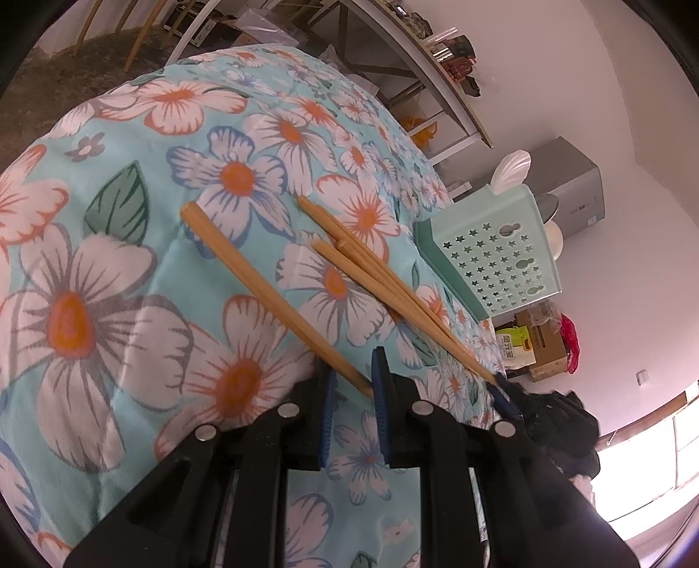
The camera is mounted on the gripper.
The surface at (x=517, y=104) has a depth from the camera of 143 centimeters.
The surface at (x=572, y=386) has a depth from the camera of 129 centimeters.
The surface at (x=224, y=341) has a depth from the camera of 8 centimeters.
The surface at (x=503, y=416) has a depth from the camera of 22 centimeters.
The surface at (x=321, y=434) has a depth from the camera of 7 centimeters.
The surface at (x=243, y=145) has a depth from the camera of 11 centimeters.
